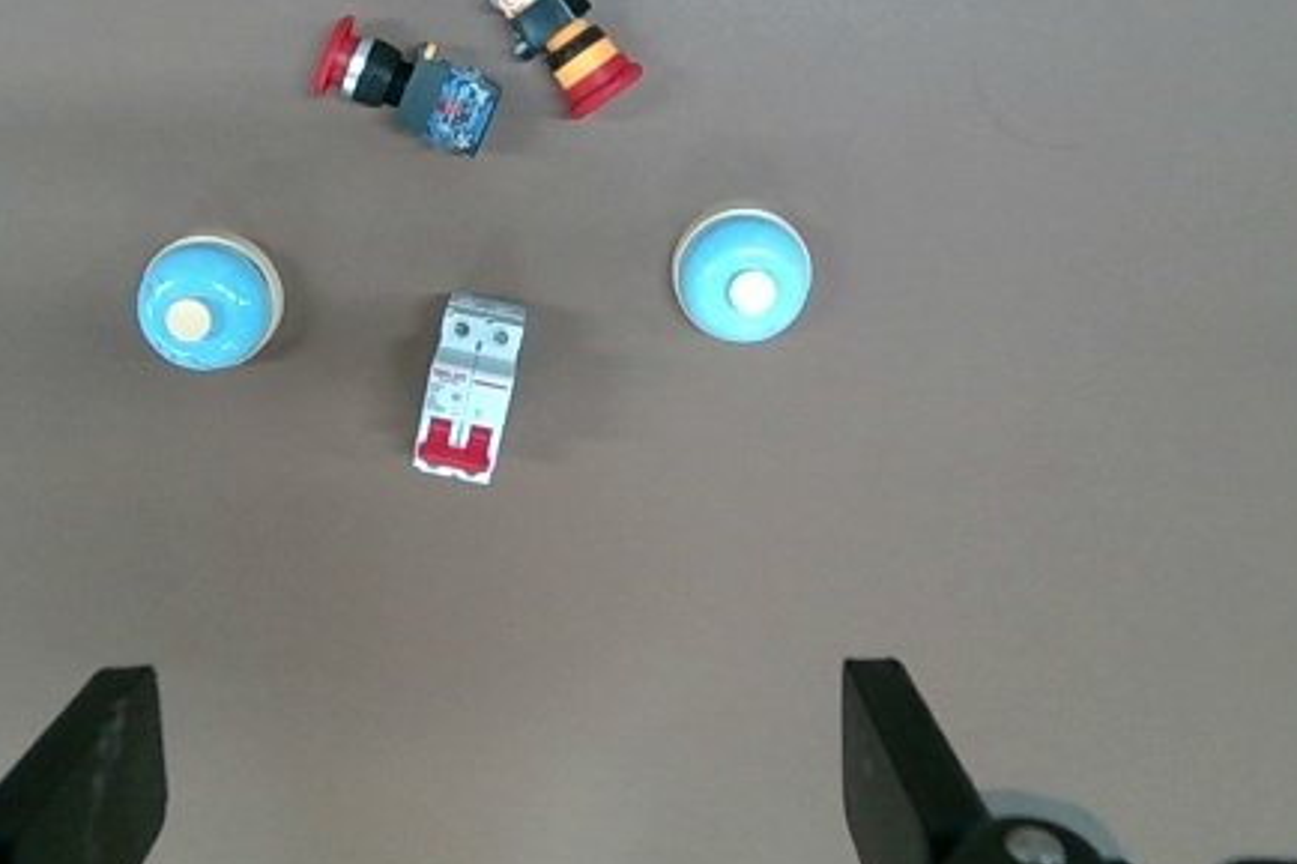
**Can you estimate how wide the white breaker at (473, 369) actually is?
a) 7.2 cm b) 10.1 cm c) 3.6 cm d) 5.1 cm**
c) 3.6 cm

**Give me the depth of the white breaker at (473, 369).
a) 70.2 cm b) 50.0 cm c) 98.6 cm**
b) 50.0 cm

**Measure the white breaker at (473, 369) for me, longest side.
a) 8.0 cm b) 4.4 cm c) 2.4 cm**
a) 8.0 cm

